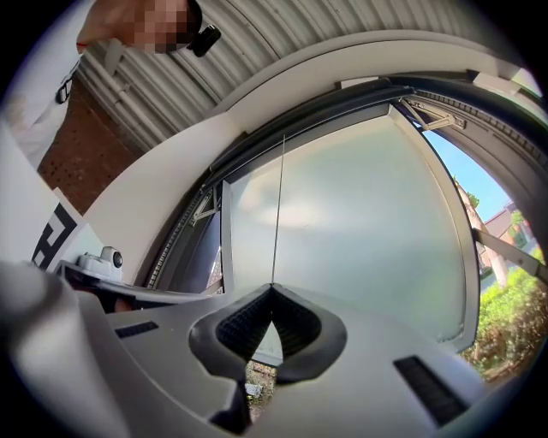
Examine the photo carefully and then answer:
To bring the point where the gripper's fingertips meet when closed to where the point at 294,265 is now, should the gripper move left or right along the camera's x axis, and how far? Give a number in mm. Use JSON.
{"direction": "right", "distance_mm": 71}

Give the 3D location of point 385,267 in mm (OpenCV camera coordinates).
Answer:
(278, 117, 252)

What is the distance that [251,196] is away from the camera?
21.20 inches

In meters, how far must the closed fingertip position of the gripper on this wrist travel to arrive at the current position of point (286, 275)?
0.30

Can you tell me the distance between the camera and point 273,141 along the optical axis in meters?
0.44

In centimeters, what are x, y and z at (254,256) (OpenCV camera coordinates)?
(-7.0, 13.2, 46.1)

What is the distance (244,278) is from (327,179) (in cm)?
45.8

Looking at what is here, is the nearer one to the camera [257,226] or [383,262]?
[383,262]

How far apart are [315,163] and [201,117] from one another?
1601 millimetres

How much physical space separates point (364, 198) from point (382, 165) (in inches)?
4.88

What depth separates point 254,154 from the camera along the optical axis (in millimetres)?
492

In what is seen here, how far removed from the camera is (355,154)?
35.3 centimetres

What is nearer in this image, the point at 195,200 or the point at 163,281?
the point at 163,281

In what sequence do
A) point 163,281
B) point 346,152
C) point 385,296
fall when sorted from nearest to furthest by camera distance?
point 385,296, point 163,281, point 346,152

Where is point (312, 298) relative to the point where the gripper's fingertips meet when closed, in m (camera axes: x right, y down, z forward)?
(0.115, 0.168, 0.219)

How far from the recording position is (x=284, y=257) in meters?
0.40

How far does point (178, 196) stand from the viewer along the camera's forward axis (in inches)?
18.29

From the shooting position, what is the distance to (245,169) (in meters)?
0.56

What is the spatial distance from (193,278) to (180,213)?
9.58 inches

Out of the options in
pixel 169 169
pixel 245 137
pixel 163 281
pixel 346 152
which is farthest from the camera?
pixel 245 137

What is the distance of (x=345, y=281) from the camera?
296mm

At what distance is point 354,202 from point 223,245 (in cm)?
49.5

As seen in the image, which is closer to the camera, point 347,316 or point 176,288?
point 347,316

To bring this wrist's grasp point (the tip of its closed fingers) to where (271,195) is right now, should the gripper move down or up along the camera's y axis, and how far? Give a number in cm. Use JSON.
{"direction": "up", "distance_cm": 14.7}

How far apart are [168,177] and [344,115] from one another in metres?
0.71

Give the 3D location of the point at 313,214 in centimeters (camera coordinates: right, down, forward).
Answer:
(12.2, -1.8, 38.7)

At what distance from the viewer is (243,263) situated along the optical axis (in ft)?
1.58
